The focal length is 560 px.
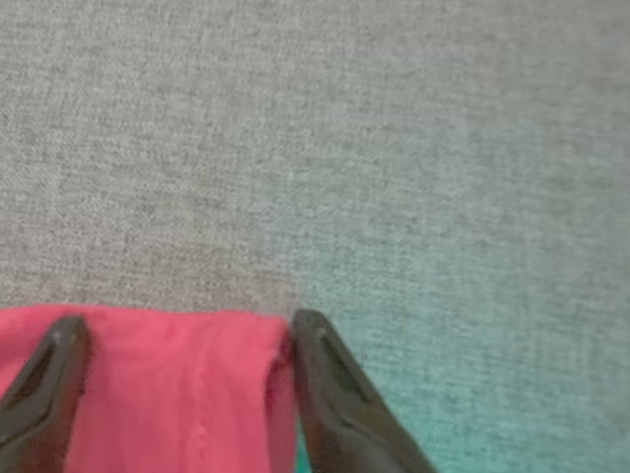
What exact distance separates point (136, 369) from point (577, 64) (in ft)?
0.375

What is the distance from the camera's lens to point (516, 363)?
110 mm

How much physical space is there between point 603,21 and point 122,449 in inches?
5.49

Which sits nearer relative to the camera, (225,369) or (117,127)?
(225,369)

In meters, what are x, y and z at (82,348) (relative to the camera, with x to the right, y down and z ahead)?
(-0.040, 0.019, 0.091)

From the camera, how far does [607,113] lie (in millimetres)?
135

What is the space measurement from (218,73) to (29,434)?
0.280 ft

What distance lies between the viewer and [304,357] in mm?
94

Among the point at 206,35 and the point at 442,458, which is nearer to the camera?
the point at 442,458

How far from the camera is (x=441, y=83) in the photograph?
0.132 meters

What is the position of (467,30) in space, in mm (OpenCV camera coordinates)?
(32, -45, 139)

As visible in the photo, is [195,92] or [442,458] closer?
[442,458]

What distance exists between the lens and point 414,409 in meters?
0.103

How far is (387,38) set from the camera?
135 mm

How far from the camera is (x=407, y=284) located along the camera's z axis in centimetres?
11.2

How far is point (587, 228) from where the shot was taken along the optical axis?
123 mm

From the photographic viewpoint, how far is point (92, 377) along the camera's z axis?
0.094 meters

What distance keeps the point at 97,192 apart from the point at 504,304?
0.264 ft

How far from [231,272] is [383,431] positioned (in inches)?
1.65

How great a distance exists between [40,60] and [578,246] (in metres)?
0.118

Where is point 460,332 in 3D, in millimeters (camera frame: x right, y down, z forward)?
(26, 18, 110)
